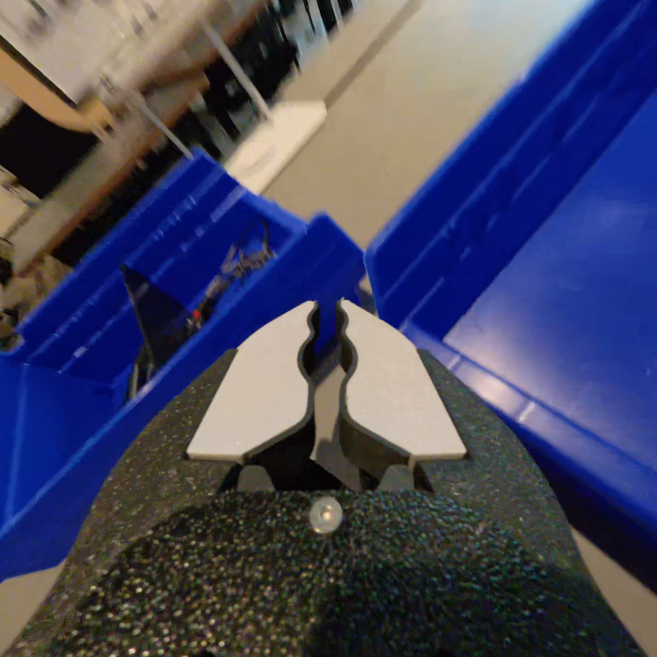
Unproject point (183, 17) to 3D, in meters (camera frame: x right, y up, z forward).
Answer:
(-0.180, 0.387, 0.343)

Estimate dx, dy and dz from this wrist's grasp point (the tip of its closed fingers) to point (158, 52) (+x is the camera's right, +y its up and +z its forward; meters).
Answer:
(-0.212, 0.334, 0.199)

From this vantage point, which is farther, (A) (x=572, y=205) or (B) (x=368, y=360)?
(A) (x=572, y=205)

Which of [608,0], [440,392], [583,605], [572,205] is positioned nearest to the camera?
[583,605]

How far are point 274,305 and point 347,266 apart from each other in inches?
2.14

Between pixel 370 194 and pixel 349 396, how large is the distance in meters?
0.27

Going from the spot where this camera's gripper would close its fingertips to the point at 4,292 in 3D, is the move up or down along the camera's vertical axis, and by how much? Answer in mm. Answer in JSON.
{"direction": "up", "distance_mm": 489}

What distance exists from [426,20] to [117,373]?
0.65m

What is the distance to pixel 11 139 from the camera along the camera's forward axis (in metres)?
2.00

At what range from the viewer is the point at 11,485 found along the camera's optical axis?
0.627 feet

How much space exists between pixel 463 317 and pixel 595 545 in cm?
12.6

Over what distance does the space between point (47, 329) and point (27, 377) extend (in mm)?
48

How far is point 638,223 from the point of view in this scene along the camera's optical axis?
169mm

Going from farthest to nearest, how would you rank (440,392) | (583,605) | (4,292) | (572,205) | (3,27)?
(4,292) > (3,27) > (572,205) > (440,392) > (583,605)

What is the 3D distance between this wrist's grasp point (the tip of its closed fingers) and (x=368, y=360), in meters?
0.06

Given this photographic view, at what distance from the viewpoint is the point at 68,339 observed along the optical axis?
28.3cm

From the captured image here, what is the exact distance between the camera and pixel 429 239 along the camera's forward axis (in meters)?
0.13

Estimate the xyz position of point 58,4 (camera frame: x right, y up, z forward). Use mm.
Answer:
(-289, 347, 295)

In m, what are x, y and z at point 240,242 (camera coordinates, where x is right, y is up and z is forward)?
(-0.104, 0.102, 0.326)

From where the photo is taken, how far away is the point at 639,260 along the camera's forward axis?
0.16 meters

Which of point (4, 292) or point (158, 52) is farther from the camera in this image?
point (4, 292)

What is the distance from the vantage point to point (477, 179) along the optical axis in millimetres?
133

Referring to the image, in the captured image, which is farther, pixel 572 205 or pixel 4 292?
pixel 4 292

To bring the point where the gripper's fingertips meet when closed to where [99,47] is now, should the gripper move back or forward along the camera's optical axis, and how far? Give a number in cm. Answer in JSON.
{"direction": "forward", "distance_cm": 17.6}

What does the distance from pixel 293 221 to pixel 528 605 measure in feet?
0.79

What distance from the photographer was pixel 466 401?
0.08 m

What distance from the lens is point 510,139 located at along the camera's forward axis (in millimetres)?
133
